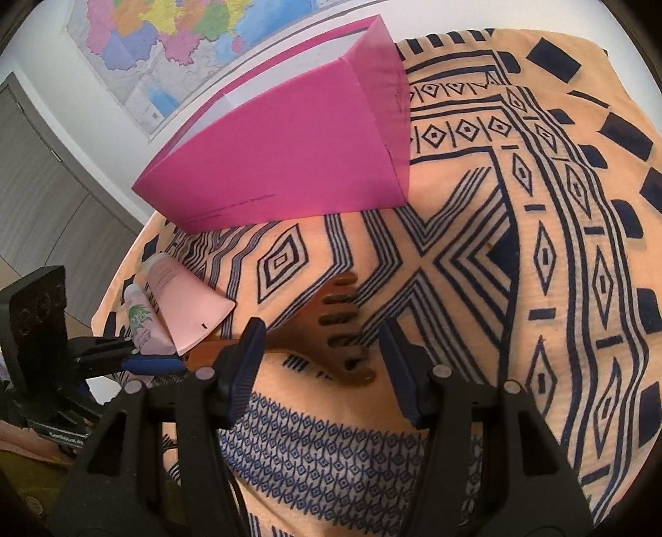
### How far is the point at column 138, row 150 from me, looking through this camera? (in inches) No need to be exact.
27 inches

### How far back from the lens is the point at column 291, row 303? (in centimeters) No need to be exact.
16 centimeters

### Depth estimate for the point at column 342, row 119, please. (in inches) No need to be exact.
5 inches

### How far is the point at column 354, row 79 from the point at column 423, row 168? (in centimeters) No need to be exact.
10 centimeters

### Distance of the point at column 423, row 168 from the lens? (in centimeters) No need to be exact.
17 centimeters

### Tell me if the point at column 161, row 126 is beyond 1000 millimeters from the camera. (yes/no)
no

